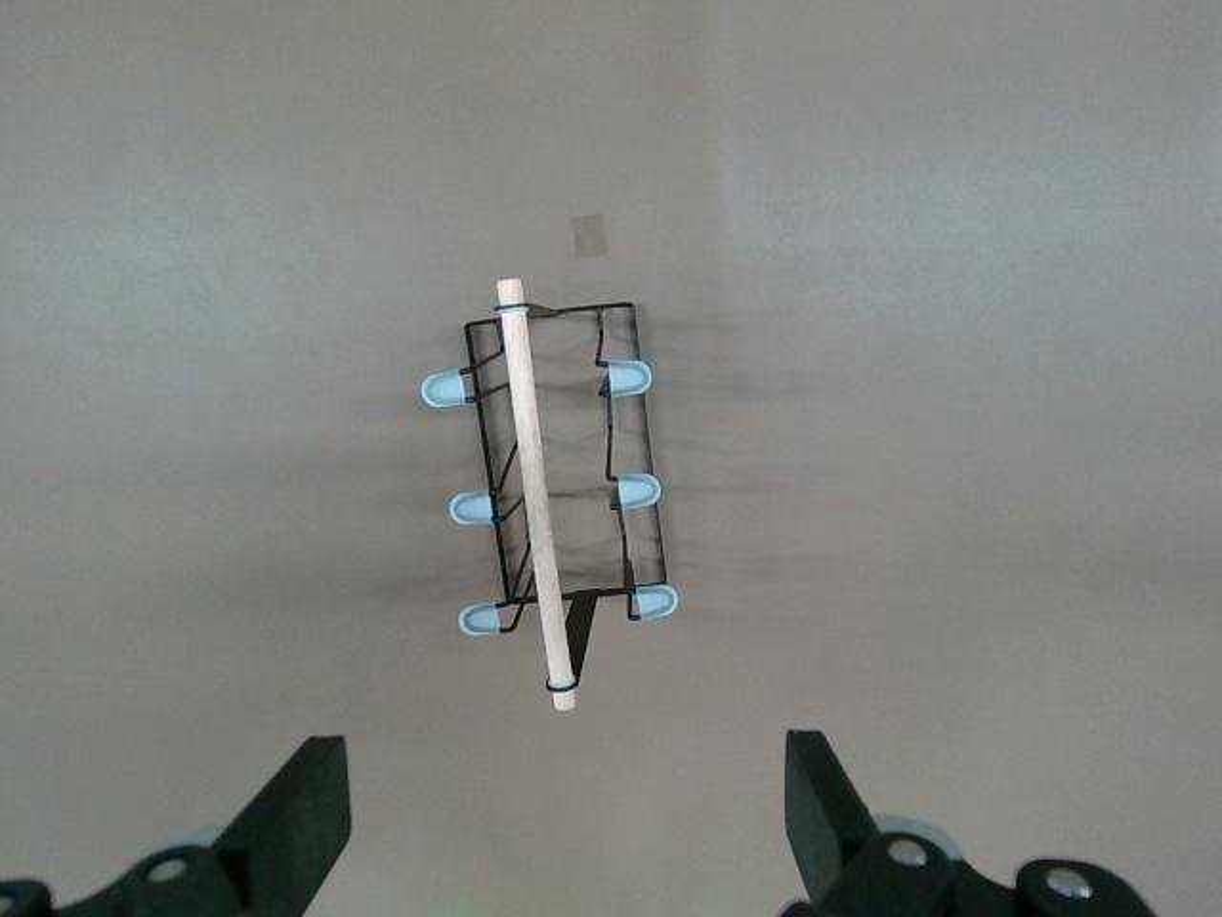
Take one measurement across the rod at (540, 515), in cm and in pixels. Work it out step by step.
Real size ≈ 24.5 cm
Endpoints: (508, 279), (567, 708)
Apparent size = √((567 - 508)² + (708 - 279)²) = 433 px
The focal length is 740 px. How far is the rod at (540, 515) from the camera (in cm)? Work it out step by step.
Depth = focal length × real size / apparent size = 740 × 24.5 / 433 = 41.9 cm
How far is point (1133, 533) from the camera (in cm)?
58.1
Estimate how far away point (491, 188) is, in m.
0.56
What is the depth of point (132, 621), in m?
0.63
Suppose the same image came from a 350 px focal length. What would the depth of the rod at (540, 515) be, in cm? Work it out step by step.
Depth = focal length × real size / apparent size = 350 × 24.5 / 433 = 19.8 cm
